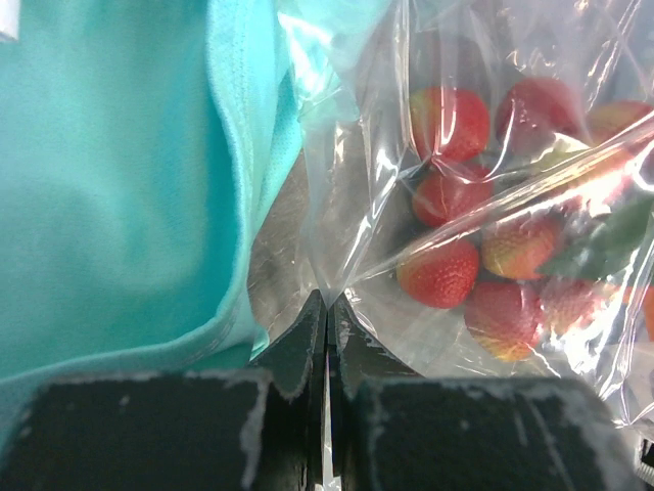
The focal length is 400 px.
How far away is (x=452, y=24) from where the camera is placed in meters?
0.19

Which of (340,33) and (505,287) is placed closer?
(340,33)

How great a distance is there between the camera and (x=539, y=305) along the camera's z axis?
192 millimetres

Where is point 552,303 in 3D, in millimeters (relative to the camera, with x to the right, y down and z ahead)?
(107, 29, 194)

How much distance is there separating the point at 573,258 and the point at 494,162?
6.2 cm

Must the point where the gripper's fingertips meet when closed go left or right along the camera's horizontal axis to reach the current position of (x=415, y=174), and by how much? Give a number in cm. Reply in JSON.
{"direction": "right", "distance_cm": 4.0}

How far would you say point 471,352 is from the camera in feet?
0.64

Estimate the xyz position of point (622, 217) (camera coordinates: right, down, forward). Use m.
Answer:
(0.145, -0.014, 0.198)

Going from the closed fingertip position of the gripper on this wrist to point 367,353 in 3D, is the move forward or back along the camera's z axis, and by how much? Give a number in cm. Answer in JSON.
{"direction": "back", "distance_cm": 6.2}

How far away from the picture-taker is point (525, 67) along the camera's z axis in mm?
200

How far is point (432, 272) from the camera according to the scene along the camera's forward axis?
183 mm

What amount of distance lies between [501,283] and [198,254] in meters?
0.14

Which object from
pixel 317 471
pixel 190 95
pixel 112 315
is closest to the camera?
pixel 317 471

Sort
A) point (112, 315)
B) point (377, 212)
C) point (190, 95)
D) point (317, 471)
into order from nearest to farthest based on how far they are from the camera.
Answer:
point (317, 471), point (112, 315), point (190, 95), point (377, 212)

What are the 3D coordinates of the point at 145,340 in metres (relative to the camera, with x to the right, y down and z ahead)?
(-0.048, 0.025, 0.102)

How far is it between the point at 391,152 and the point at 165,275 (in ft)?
0.37

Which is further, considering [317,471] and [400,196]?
[400,196]

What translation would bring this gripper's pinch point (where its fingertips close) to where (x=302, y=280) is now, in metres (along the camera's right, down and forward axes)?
(-0.011, -0.004, 0.022)

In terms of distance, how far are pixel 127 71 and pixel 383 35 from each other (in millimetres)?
112

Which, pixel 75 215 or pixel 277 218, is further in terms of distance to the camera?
pixel 277 218

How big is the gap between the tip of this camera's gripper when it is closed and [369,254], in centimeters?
3.8

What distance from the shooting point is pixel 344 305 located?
12.5cm

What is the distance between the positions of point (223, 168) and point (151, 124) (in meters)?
0.03

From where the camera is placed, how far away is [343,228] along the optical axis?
0.573 ft

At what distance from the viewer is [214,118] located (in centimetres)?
11.6

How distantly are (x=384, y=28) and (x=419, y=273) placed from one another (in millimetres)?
111

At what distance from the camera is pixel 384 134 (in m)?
0.18
